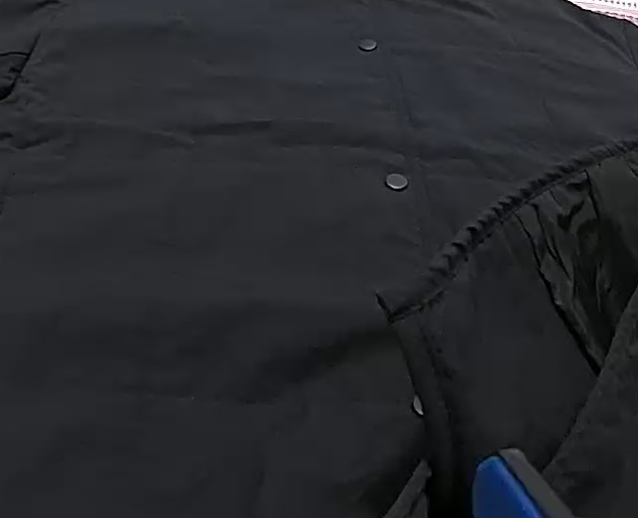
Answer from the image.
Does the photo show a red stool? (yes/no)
No

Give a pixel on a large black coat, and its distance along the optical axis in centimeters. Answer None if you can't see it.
160,277, 29.8 centimeters

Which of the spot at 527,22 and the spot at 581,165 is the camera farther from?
The spot at 527,22 is the farther one.

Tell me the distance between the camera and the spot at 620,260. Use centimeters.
The spot at 620,260 sits about 28.8 centimeters away.

